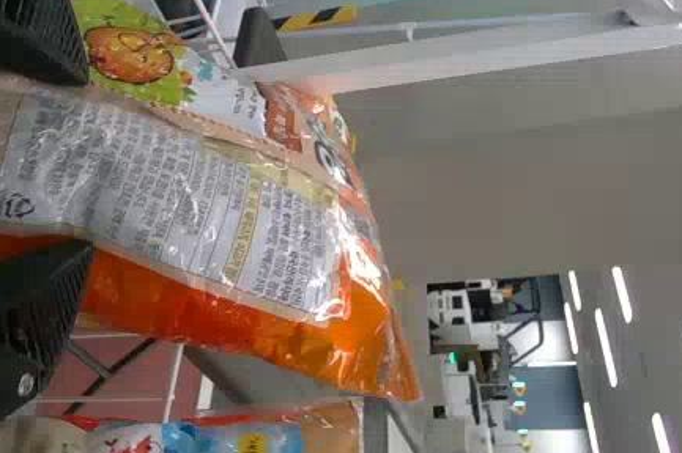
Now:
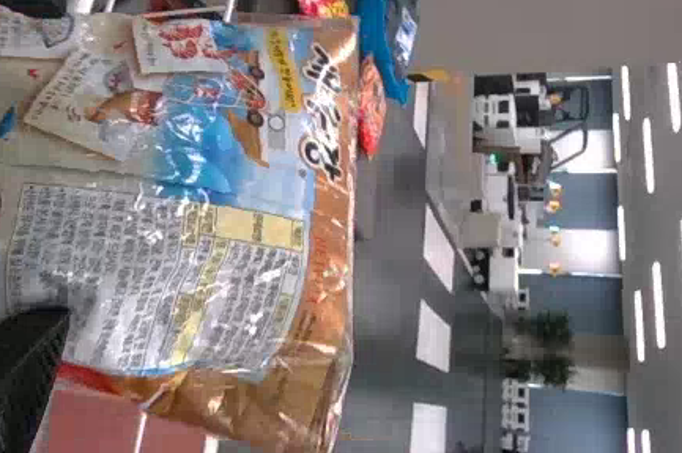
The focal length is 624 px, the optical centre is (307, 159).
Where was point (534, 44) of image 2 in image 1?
[489, 253]
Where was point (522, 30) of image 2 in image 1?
[475, 240]
